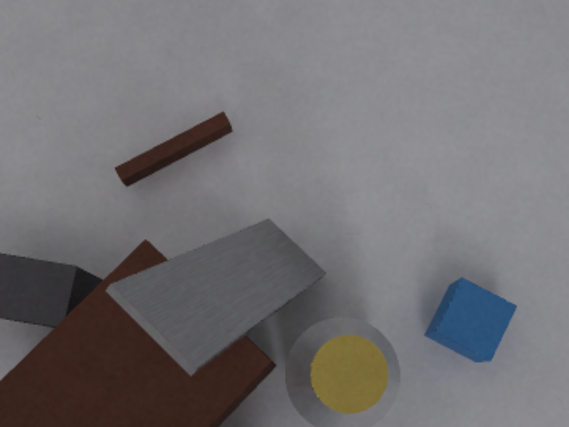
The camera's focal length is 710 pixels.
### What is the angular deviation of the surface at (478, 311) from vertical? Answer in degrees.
Approx. 90 deg.

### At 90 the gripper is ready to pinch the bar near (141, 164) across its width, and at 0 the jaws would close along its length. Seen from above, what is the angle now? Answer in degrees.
Approx. 32 deg.

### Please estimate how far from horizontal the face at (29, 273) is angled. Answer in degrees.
Approx. 0 deg.

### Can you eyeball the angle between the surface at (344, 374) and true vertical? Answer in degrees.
Approx. 90 deg.

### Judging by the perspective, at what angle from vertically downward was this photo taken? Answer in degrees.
Approx. 13 deg.

